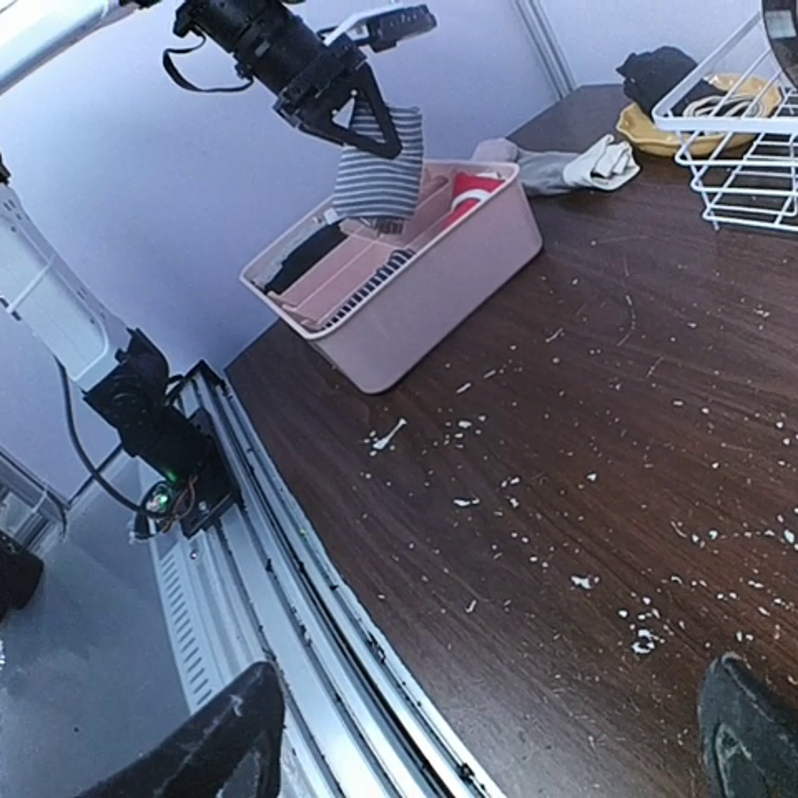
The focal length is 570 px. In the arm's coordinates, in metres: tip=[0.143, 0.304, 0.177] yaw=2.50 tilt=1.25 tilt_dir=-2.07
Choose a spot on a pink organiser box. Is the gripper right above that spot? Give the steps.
Pink organiser box: at (369, 320)
Spot straight below the gripper: (656, 777)
Gap right in the picture ≈ -0.140 m
Gap up in the picture ≈ 0.321 m
Picture right, in the arm's axes = (cos(yaw), sin(yaw)) = (cos(2.50), sin(2.50)) = (-0.801, 0.598)
Picture up, in the arm's axes = (-sin(yaw), cos(yaw)) = (-0.598, -0.801)
Move = gap right × picture right + gap up × picture up = -0.140 × (-0.801, 0.598) + 0.321 × (-0.598, -0.801) = (-0.080, -0.341) m
Goal = tip + move = (0.143, 0.304) + (-0.080, -0.341) = (0.063, -0.037) m
Distance to move = √((-0.080)² + (-0.341)²) = 0.350 m
Lined up (within 0.02 m)? 0.350 ≥ 0.02, so no
